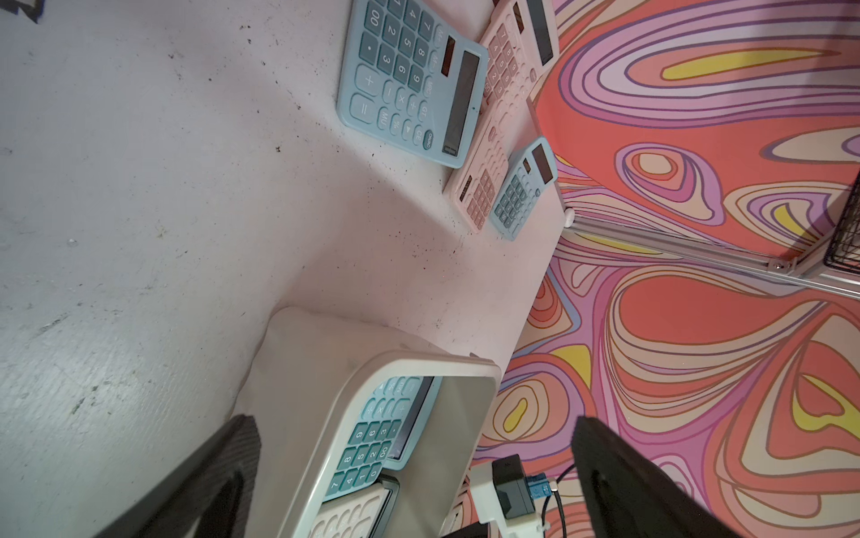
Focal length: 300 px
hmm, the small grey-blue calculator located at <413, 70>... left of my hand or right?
Left
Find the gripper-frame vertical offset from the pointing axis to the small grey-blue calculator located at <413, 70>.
Up 113 millimetres
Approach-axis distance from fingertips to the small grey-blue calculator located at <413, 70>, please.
~263 millimetres
